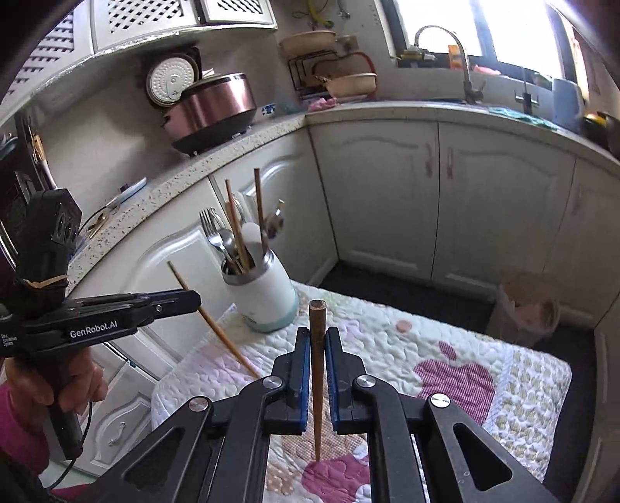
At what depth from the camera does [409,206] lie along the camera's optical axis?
76.7cm

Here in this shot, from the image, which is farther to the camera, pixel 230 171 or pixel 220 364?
pixel 230 171

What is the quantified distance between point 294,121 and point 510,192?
2.357 ft

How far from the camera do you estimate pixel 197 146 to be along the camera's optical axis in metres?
0.602

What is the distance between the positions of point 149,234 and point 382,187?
2.392ft

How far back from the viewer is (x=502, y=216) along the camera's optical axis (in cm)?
56.7

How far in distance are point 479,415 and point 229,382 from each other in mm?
366

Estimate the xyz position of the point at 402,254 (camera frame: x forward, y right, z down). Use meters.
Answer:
(0.942, 0.373, -0.084)

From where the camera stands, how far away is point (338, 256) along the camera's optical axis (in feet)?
3.860

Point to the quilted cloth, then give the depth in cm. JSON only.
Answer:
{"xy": [388, 348], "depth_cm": 32.1}

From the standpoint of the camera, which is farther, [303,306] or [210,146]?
[210,146]

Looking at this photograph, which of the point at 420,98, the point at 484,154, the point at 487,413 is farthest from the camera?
the point at 420,98

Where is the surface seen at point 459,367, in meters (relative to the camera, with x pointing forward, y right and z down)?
(0.265, 0.203, 0.127)

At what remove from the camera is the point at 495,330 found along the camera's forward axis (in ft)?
2.083

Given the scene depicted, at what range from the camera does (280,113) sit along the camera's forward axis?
0.943 meters

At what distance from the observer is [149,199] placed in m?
0.391

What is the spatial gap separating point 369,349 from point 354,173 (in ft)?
2.201

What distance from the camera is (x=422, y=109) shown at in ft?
1.600
